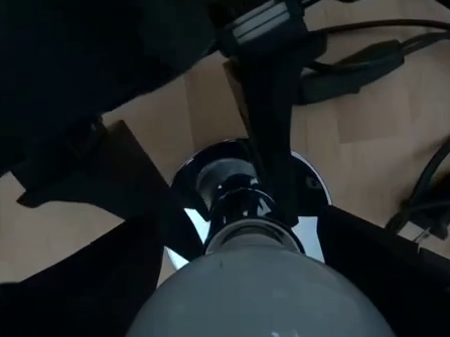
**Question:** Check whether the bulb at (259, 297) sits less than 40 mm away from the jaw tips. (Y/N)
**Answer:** N

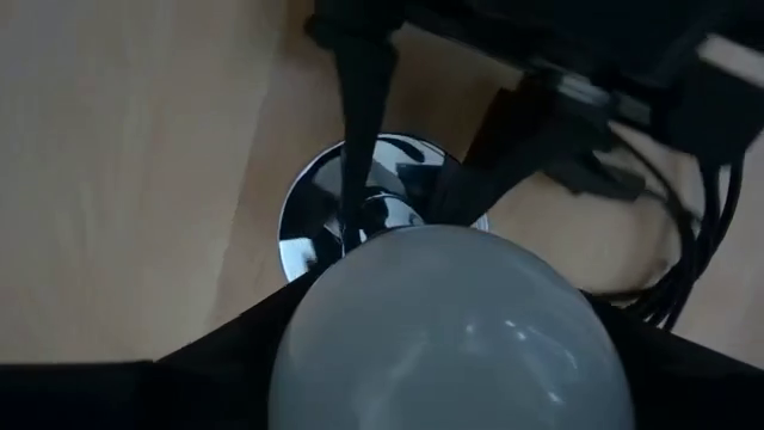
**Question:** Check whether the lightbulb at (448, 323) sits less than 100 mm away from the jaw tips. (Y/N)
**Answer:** Y

